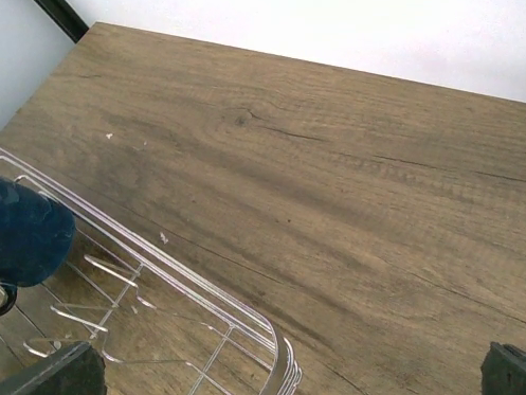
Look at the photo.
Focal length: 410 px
### what's the forward distance to the dish rack at (204, 378) from the fingertips along the gripper's axis
165 millimeters

### How far from the camera would you say the mug at (11, 234) is?
355 millimeters

### Which way and how far, horizontally and vertically, to line the fingers up with the dish rack at (204, 378)?
left: 67 millimeters, down: 176 millimeters

### Is the mug at (11, 234) sitting left or right of the fingertips?
left

